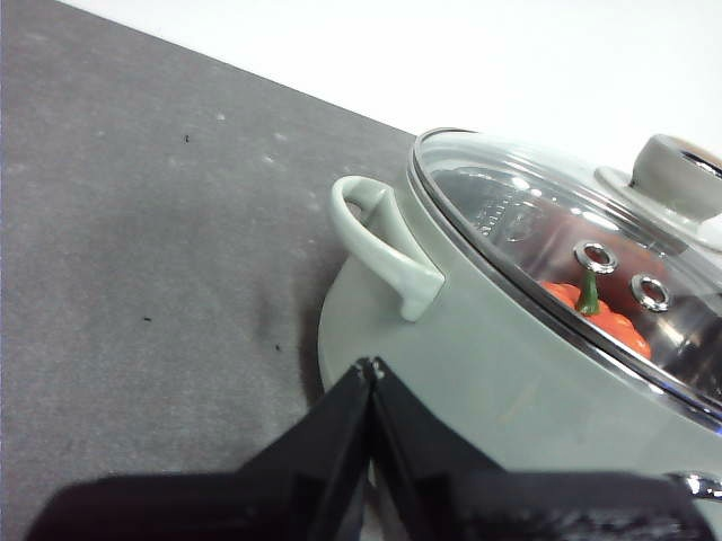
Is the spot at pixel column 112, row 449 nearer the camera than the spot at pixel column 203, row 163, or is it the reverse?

spot at pixel column 112, row 449

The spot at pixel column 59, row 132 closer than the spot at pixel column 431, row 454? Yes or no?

No

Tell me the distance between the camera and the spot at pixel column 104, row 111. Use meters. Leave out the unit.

0.453

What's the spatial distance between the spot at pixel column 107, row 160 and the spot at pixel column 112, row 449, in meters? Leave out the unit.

0.252

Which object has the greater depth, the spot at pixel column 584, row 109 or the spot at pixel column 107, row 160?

spot at pixel column 584, row 109

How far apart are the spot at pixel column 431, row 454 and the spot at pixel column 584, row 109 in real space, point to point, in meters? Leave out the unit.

0.908

